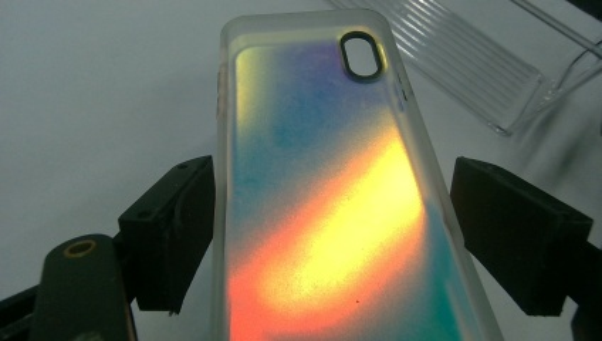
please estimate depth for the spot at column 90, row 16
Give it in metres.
Approx. 0.197 meters.
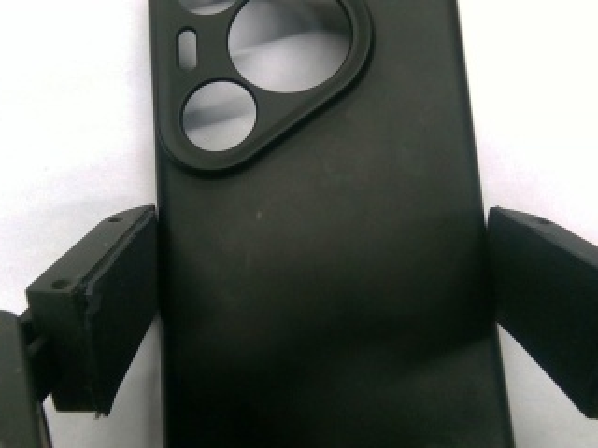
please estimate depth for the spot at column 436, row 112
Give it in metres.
Approx. 0.096 meters.
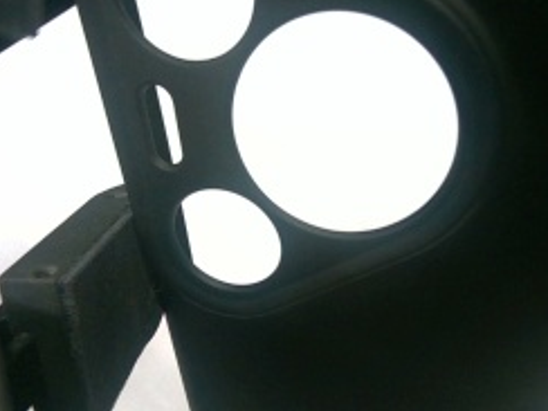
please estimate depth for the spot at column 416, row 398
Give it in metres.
Approx. 0.081 meters.
